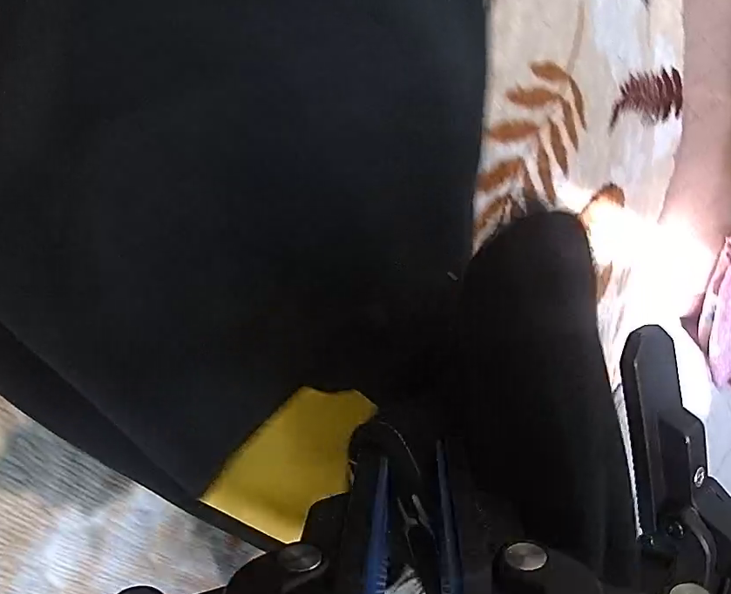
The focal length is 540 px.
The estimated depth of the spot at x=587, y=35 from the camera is 24.9 cm.
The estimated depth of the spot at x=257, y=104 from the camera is 10.1 cm.
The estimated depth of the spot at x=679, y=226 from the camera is 58.2 cm.
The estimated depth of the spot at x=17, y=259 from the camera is 7.6 cm.
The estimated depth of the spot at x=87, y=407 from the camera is 9.7 cm.
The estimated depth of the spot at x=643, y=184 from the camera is 46.7 cm.
